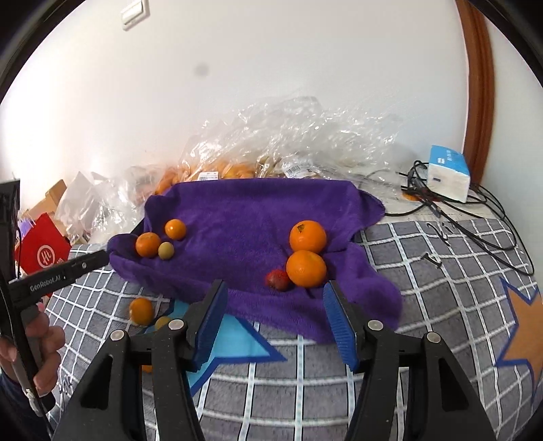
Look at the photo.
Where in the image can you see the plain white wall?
[271, 68]

